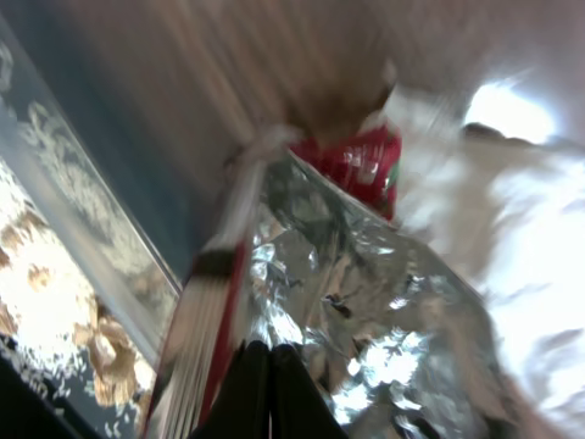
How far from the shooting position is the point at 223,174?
173 millimetres

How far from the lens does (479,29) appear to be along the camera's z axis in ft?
0.456

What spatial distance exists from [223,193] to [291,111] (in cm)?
4.7

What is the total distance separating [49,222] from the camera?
0.625 feet

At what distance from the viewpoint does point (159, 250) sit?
190 millimetres

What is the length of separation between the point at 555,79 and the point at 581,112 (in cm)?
1.5

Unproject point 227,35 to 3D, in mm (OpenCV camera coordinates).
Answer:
(-25, -71, 152)

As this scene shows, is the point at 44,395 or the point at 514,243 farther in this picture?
the point at 44,395

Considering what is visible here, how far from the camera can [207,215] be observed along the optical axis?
7.17 inches

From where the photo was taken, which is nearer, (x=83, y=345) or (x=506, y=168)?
(x=506, y=168)

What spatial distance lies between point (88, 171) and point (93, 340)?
0.311 feet

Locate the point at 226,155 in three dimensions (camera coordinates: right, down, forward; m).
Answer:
(-0.029, -0.028, 0.170)

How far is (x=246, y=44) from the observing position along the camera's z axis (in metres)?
0.152

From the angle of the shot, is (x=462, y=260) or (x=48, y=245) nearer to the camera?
(x=462, y=260)

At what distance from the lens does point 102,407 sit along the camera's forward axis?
238 millimetres

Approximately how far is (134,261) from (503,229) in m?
0.162

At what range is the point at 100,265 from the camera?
193 mm

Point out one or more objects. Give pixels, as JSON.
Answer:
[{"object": "red-and-silver foil wrapper", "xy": [369, 293]}]
